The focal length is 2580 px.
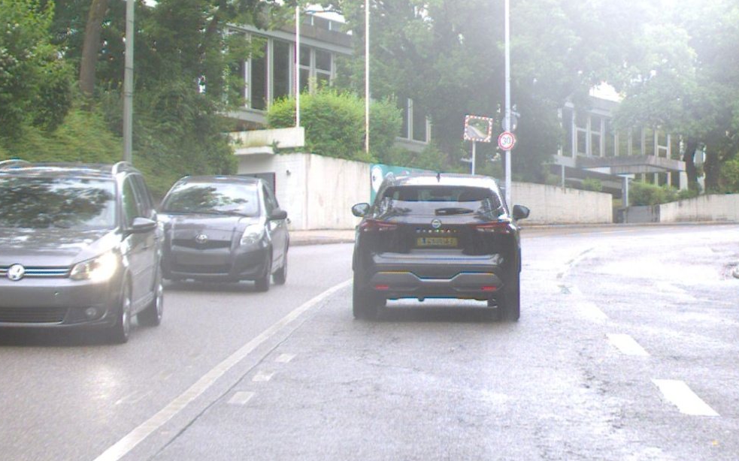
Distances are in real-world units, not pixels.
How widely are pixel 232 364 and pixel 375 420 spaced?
170 inches

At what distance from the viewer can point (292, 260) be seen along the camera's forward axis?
3427 centimetres

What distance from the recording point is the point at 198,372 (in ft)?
62.8

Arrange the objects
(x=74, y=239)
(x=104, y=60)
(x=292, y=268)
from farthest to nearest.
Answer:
(x=104, y=60), (x=292, y=268), (x=74, y=239)

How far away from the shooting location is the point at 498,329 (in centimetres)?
2487

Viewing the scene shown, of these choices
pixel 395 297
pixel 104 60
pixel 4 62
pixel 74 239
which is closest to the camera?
pixel 74 239

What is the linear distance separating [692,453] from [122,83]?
1795 inches

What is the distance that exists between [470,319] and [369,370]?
7.28 m

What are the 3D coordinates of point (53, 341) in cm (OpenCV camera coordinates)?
(-275, 96, 2261)

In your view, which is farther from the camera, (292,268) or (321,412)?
(292,268)

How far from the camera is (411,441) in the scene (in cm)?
1469

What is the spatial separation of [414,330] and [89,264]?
10.9 ft

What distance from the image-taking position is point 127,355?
20.8 m

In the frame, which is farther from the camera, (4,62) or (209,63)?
(209,63)

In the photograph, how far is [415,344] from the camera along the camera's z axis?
22.5 metres

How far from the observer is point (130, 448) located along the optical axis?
45.7 ft

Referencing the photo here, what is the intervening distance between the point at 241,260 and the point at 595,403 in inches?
675

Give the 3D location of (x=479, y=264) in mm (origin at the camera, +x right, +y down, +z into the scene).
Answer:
(1144, 357, 26890)

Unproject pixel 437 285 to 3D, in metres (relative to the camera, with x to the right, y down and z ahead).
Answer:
(0.71, 0.57, 26.94)

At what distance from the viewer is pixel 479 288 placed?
27.1m

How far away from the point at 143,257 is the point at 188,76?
37036 millimetres

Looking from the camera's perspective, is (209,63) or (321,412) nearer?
(321,412)

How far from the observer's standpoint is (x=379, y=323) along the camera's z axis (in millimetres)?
25987
